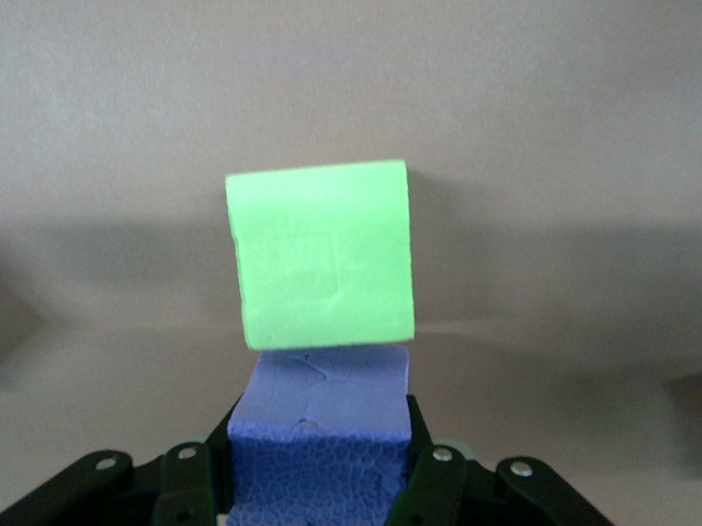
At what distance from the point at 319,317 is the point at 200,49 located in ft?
0.417

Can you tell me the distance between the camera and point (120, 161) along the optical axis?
0.626 feet

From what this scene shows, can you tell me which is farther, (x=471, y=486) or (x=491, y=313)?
(x=491, y=313)

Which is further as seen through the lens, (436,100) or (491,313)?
(491,313)

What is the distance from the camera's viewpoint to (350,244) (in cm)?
13.9

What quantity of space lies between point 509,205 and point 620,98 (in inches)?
2.51

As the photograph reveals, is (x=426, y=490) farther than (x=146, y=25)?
No

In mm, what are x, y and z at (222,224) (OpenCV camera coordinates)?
(-61, -20, 196)

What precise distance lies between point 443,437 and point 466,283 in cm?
8.3

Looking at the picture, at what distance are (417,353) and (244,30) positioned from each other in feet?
0.541

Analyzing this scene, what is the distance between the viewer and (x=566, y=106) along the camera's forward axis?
0.182 m

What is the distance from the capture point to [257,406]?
0.417 ft

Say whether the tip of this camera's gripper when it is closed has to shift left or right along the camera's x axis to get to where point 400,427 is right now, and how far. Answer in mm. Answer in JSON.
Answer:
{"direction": "right", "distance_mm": 24}

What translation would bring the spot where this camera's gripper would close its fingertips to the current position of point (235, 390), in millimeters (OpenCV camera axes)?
(-50, 0, 51)

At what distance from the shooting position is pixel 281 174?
13.3 cm

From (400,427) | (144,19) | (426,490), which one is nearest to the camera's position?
(426,490)

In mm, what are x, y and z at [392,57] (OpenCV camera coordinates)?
(16, -89, 178)

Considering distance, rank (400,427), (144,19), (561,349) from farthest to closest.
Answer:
(561,349) → (144,19) → (400,427)

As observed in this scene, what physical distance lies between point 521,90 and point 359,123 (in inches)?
2.79

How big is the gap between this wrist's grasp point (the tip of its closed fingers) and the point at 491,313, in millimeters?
95

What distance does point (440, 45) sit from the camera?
17.7cm

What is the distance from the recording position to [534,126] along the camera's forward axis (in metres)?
0.184

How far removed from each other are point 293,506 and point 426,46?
0.584ft

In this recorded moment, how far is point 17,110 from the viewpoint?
0.612 ft

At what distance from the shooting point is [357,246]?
13.9 centimetres

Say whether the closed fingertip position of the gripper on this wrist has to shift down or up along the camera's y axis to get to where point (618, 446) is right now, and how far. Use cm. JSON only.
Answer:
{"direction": "down", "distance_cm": 3.1}

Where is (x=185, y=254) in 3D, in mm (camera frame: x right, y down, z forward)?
(-79, -6, 200)
